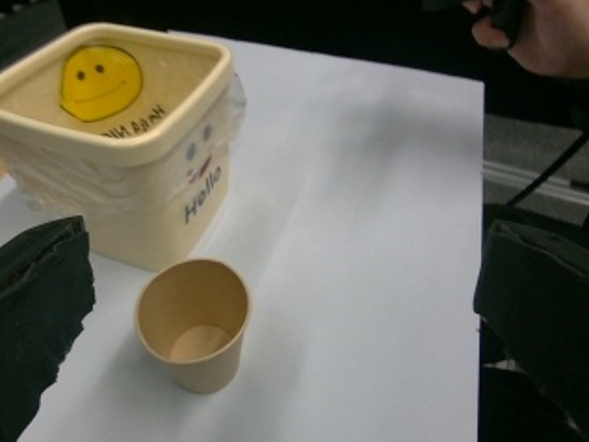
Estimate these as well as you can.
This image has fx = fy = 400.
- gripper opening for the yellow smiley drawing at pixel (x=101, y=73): 7.4 centimetres
